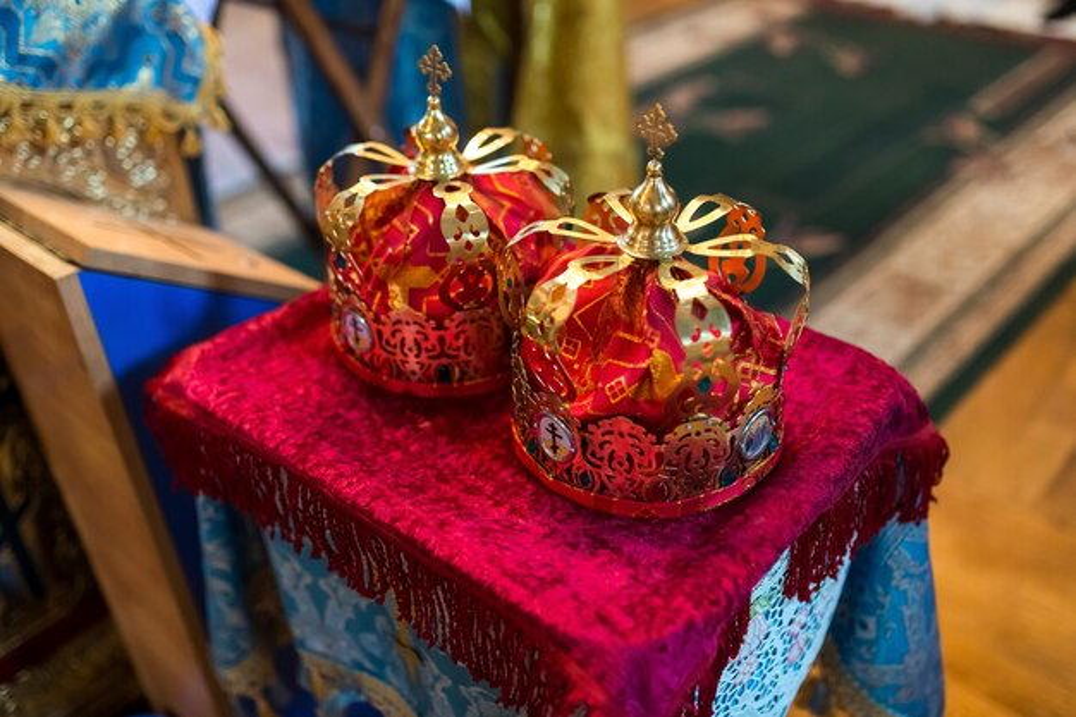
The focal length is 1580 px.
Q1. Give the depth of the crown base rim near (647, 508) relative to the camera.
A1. Roughly 1120 millimetres.

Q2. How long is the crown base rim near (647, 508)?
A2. Roughly 170 millimetres.

